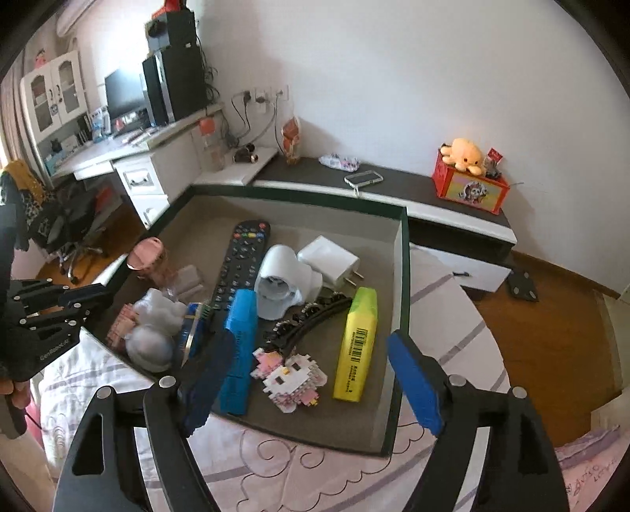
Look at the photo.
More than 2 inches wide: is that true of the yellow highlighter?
no
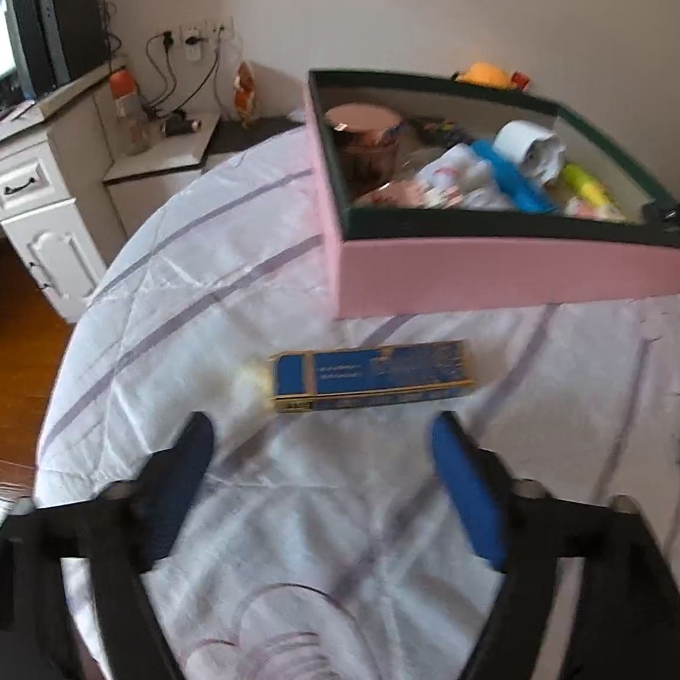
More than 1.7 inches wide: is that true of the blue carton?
no
